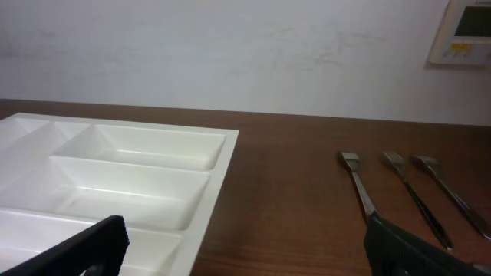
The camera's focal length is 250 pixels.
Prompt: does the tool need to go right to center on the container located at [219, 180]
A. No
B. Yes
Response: A

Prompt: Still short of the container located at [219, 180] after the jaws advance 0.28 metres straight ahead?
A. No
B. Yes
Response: A

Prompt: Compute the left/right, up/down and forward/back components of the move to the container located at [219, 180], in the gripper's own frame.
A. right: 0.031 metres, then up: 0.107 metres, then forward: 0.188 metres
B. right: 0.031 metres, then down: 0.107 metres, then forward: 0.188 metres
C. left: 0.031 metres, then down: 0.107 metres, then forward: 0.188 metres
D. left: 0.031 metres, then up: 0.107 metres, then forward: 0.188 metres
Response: C

